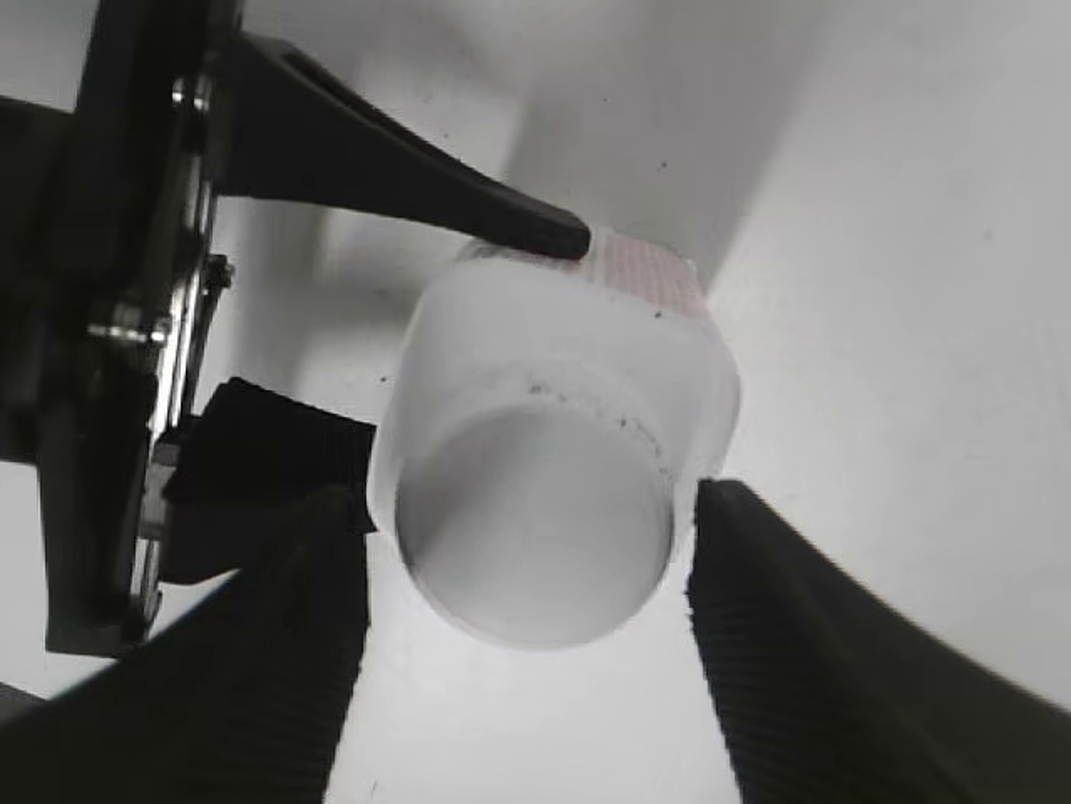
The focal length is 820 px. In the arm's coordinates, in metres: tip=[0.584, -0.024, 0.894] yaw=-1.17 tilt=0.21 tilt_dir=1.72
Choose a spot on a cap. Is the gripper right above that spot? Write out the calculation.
Cap: at (532, 525)
Going straight down, the gripper lands at: (531, 544)
Offset right in the picture ~ 0.002 m
Offset up in the picture ~ 0.009 m
Picture right, in the arm's axes = (cos(yaw), sin(yaw)) = (cos(-1.17), sin(-1.17)) = (0.390, -0.921)
Picture up, in the arm's axes = (-sin(yaw), cos(yaw)) = (0.921, 0.390)
Move = offset right * picture right + offset up * picture up = 0.002 * (0.390, -0.921) + 0.009 * (0.921, 0.390) = (0.009, 0.002) m
New position = tip + move = (0.584, -0.024) + (0.009, 0.002) = (0.593, -0.022) m
Distance to move = sqrt(0.009**2 + 0.002**2) = 0.009 m
Lined up (within 0.02 m)? 0.009 < 0.02, so yes
